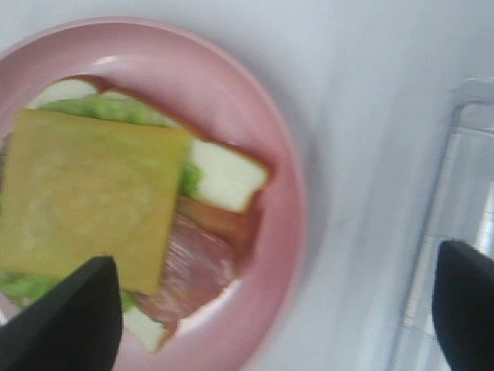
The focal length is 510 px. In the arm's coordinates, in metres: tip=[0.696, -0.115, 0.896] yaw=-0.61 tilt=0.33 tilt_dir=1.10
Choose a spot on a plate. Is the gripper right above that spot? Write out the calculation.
Plate: at (174, 67)
Spot straight below the gripper: (273, 201)
Offset right in the image ≈ -0.054 m
Offset up in the image ≈ 0.070 m
Image right, in the arm's axes = (cos(yaw), sin(yaw)) = (cos(-0.61), sin(-0.61)) = (0.820, -0.573)
Image up, in the arm's axes = (-sin(yaw), cos(yaw)) = (0.573, 0.820)
Move = offset right * image right + offset up * image up = -0.054 * (0.820, -0.573) + 0.070 * (0.573, 0.820) = (-0.004, 0.088) m
Target = tip + move = (0.696, -0.115) + (-0.004, 0.088) = (0.692, -0.027) m
Length of the move = sqrt((-0.004)^2 + 0.088^2) = 0.088 m
Lined up (within 0.02 m)? 0.088 >= 0.02, so no
